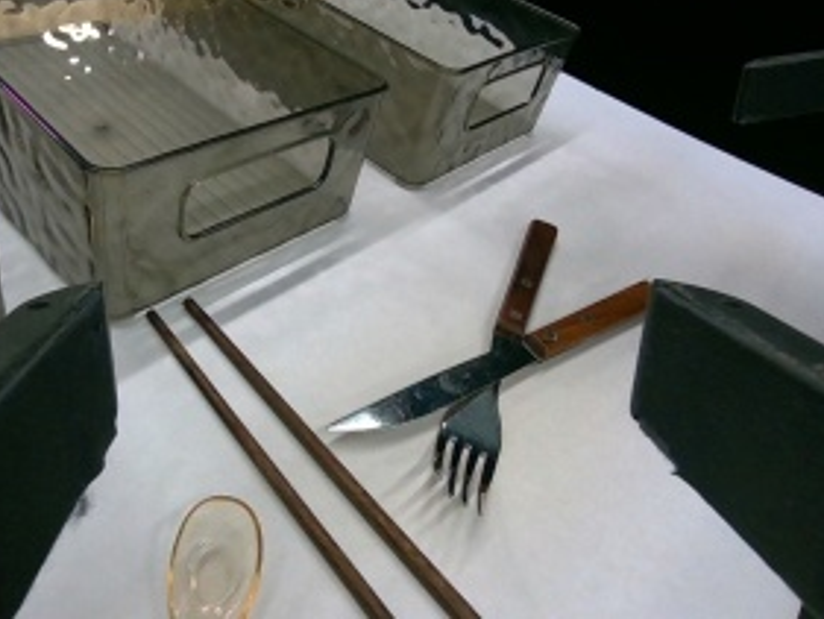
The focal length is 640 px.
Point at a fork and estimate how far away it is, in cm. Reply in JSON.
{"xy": [470, 429], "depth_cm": 25.1}
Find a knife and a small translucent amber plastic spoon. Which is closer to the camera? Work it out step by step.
Knife: at (555, 338), depth ≈ 28.5 cm
Small translucent amber plastic spoon: at (215, 555), depth ≈ 19.9 cm
Depths: 19.9 < 28.5
Closer to the camera: small translucent amber plastic spoon
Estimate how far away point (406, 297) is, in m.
0.305
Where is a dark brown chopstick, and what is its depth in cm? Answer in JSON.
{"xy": [388, 523], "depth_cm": 21.4}
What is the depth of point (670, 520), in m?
0.239
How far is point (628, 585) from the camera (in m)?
0.217
